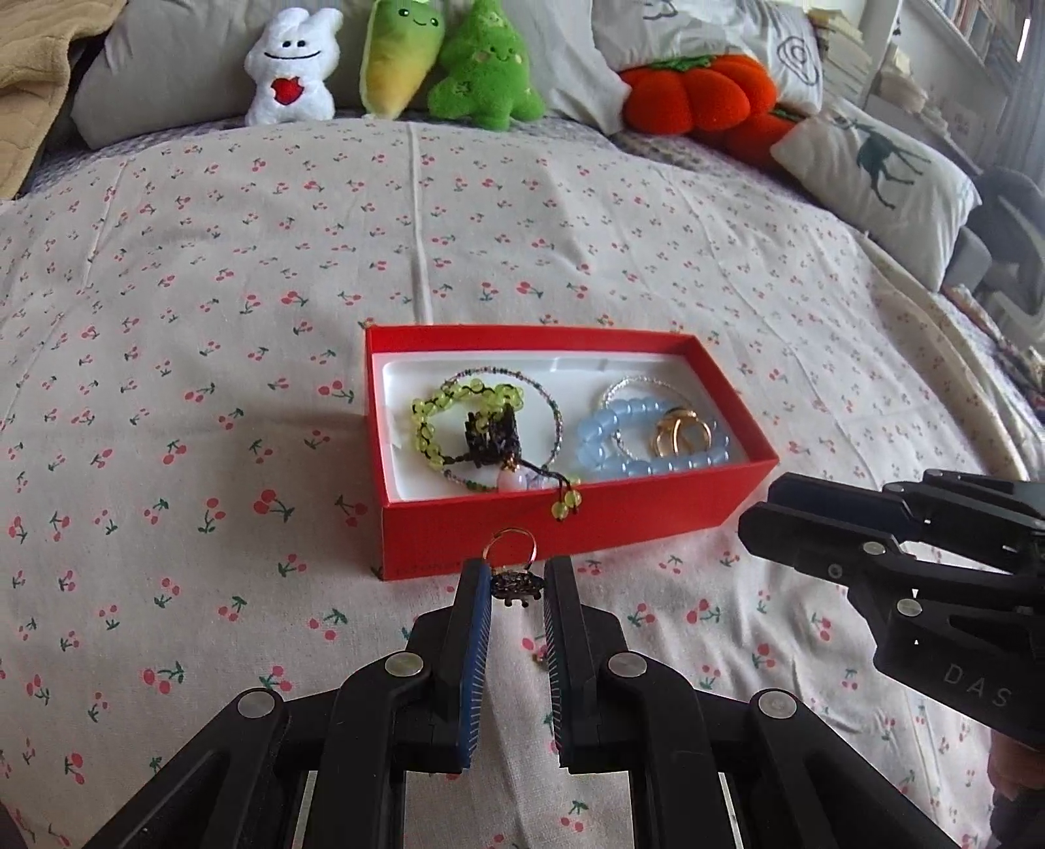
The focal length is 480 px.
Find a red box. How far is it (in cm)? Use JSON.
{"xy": [426, 537], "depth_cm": 16.7}
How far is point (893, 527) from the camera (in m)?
0.126
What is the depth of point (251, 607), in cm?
16.0
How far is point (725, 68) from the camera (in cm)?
63.9
